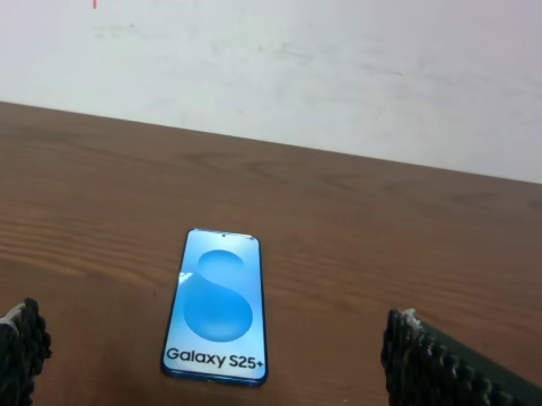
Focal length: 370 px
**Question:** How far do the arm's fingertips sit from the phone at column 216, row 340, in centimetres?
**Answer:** 18.6 cm

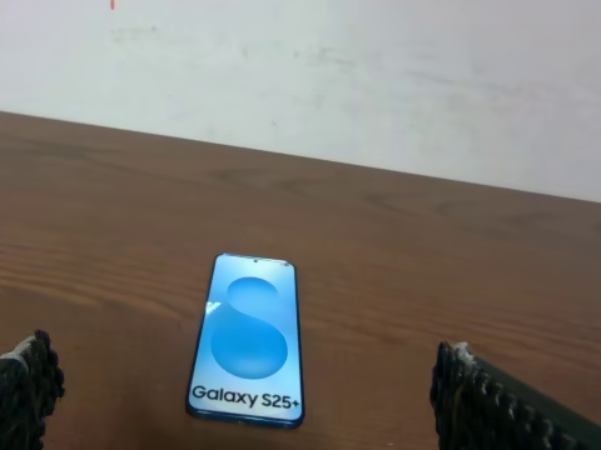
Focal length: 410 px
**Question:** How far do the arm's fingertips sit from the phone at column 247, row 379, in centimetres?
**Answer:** 18.5 cm

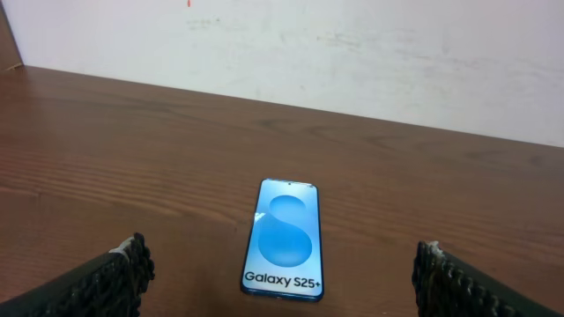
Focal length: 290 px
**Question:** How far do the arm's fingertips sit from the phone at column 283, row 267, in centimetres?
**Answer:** 18.5 cm

